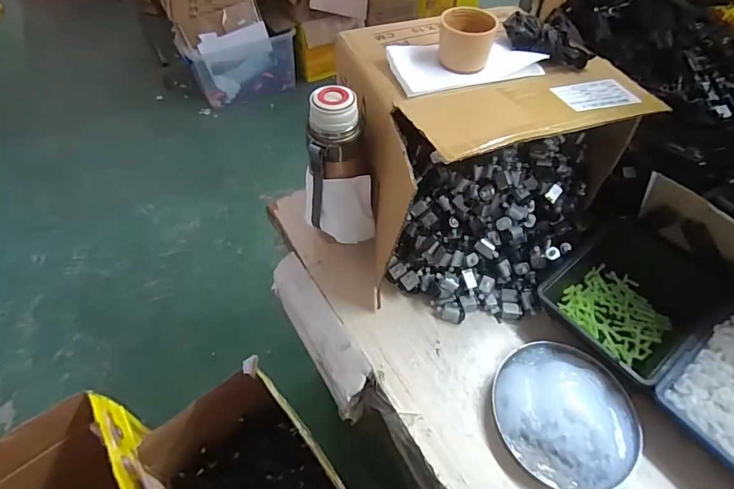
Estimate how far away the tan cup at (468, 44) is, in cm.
50.8
